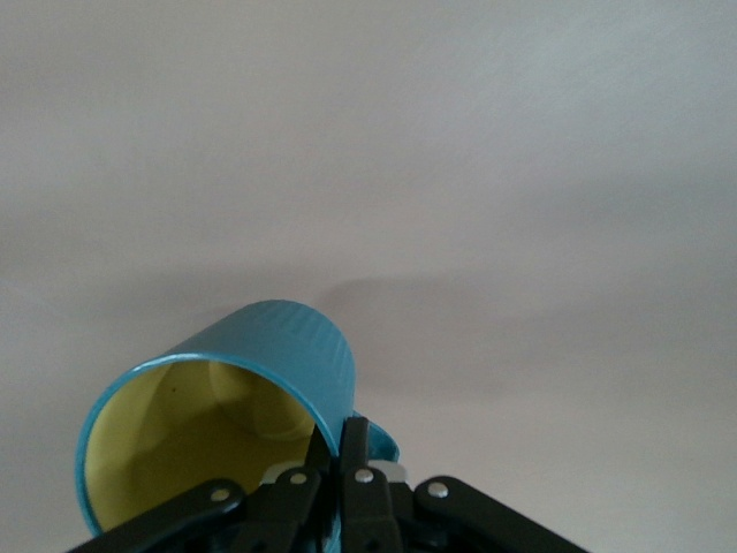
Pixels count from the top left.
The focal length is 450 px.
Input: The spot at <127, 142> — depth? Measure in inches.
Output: Approximately 10.8 inches.
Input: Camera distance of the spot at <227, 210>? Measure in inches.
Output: Somewhere near 11.1 inches.
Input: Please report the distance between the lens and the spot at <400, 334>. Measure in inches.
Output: I'd estimate 11.7 inches.
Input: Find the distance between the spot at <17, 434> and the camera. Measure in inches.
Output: 12.6 inches from the camera.
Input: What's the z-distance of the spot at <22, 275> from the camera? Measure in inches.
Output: Approximately 11.6 inches.
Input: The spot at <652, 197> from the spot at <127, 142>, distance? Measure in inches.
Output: Estimated: 12.9 inches.
